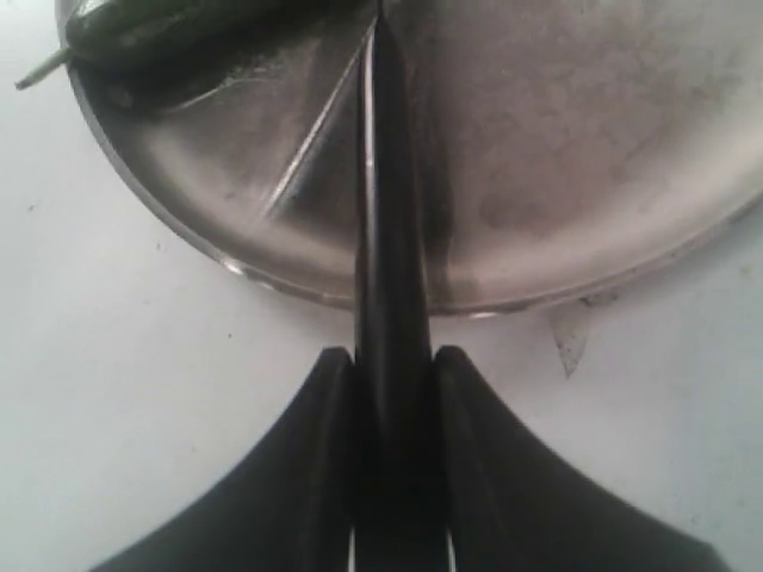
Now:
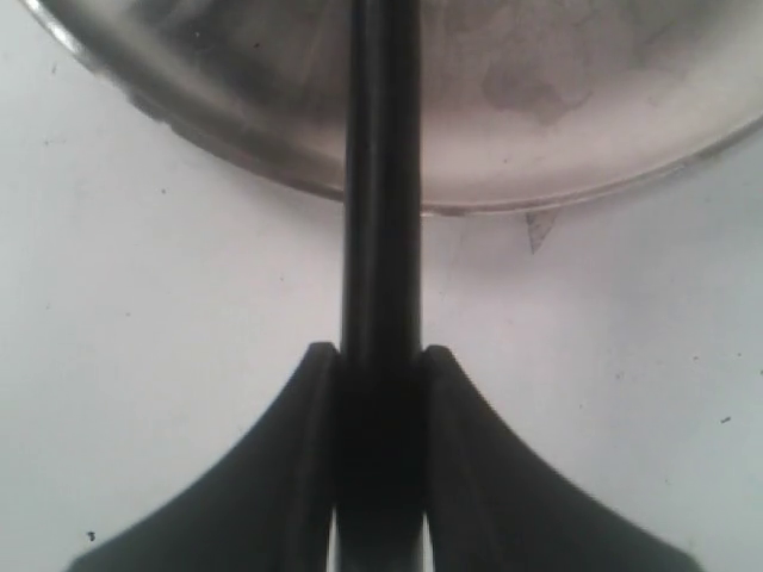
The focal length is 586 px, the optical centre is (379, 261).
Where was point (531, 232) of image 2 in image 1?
[563, 357]
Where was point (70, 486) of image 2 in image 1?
out of view
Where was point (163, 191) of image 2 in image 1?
[230, 335]
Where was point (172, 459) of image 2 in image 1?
out of view
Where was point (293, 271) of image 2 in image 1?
hidden
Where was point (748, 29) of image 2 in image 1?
[726, 145]
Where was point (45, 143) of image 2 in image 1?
[144, 303]
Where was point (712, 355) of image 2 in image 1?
out of view
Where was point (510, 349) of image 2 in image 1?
hidden
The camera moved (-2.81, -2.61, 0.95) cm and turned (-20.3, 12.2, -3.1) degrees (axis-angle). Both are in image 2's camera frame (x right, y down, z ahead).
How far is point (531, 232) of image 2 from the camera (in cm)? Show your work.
Match in image 1: (563, 357)
Lens distortion: small
Corrected for the turn = (563, 357) rotated by (20.3, -12.2, 3.1) degrees = (432, 153)
Shift in x = 432 - 531 = -99 px
Pixels from centre = 432 - 379 = 53 px
Depth = (focal length × move right - pixels from centre × move ahead) / shift = (586 × (-2.81) - 53 × 0.95) / (-99) = (-1646.66 - 50.35) / (-99) = -1697.01 / (-99) = 17.1 cm
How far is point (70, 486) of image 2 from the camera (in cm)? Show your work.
Match in image 1: out of view, so can't triangulate
Depth by eye ≈ 18.0 cm
